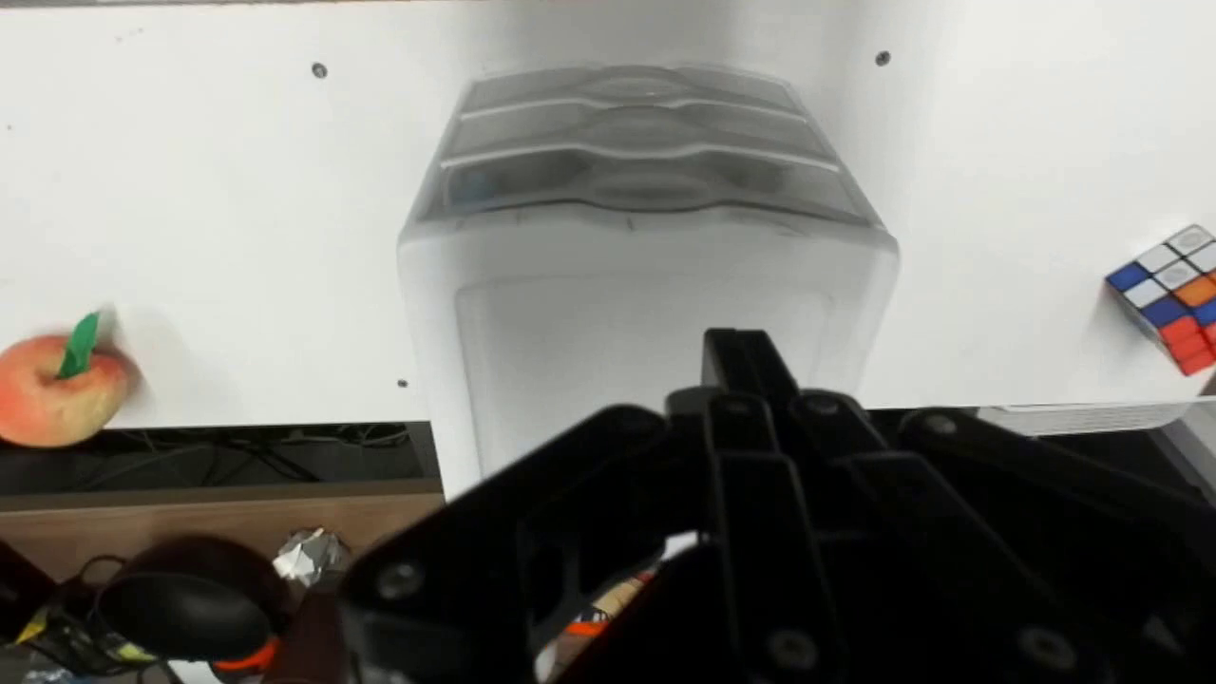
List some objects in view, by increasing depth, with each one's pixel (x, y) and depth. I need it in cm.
white plastic drawer unit: [570, 245]; 23.8 cm
rubik's cube: [1169, 290]; 43.3 cm
peach with green leaf: [55, 390]; 43.6 cm
crumpled silver foil: [307, 556]; 71.6 cm
black pan: [199, 598]; 72.1 cm

